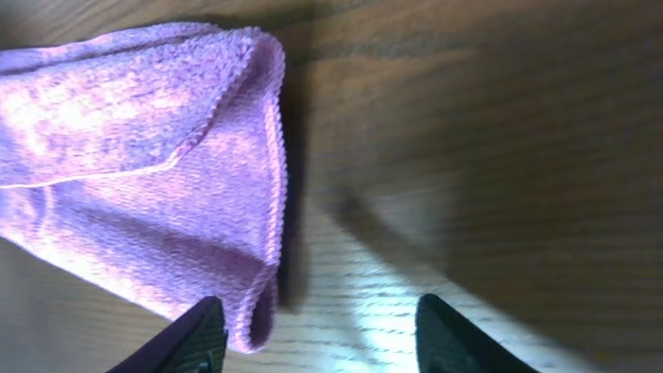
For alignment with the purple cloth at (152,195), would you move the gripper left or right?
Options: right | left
left
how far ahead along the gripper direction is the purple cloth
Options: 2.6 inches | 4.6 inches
2.6 inches
